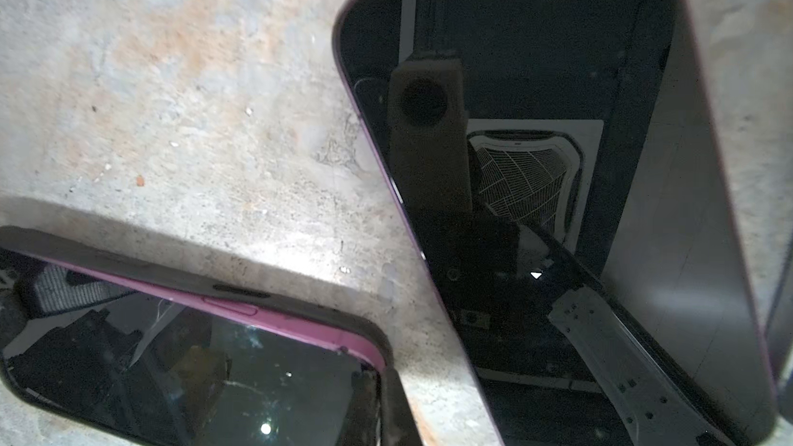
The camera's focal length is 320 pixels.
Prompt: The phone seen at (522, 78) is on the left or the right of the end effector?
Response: right

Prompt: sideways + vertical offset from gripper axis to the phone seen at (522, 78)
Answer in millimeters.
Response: right 36 mm, up 79 mm

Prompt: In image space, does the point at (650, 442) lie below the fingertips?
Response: yes

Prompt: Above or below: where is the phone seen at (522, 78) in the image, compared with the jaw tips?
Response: above

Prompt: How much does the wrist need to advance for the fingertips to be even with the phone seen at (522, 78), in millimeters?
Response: 17 mm

